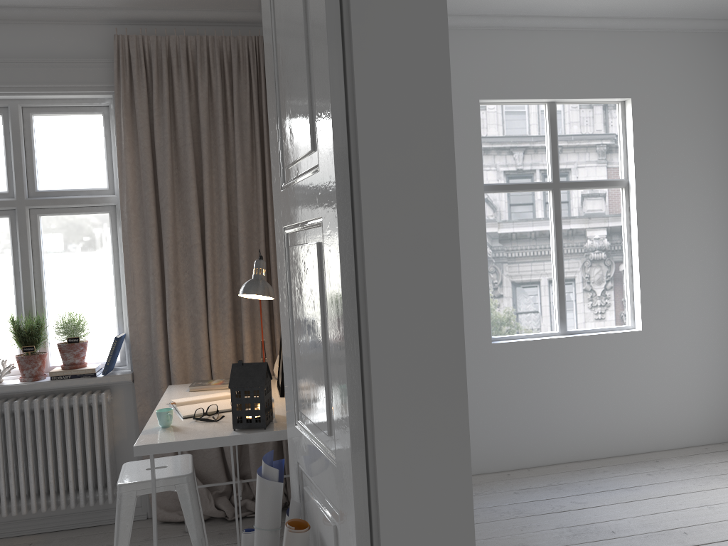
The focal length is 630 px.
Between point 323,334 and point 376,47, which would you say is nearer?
point 376,47

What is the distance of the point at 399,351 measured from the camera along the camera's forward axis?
1430 millimetres

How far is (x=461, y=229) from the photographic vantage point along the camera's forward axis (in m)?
3.85

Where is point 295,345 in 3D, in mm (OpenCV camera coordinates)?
(-203, 220, 1862)

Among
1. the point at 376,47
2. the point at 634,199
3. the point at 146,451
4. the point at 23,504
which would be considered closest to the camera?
the point at 376,47

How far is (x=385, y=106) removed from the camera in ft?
4.65

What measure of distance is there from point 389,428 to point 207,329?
86.7 inches

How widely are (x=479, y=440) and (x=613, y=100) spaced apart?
2.35 metres

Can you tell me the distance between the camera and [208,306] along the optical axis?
3.43 metres

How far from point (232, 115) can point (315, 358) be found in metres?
2.23

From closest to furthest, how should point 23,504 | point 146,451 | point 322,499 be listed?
1. point 322,499
2. point 146,451
3. point 23,504

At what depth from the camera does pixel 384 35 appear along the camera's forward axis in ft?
4.64

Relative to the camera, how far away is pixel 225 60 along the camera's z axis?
3.48 metres

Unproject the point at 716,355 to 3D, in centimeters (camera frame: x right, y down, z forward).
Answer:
(235, 57, 421)

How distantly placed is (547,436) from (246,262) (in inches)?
85.7

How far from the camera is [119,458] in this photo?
11.4 feet

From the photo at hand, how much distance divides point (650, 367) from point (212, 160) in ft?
9.99

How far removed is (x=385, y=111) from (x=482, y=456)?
9.79 ft

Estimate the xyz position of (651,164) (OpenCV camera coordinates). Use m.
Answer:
(1.87, -0.69, 4.09)

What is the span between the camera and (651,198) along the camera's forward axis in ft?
13.4

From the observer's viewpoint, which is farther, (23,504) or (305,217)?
(23,504)

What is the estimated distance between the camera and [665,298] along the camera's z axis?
13.5 ft

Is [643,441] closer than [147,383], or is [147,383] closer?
[147,383]
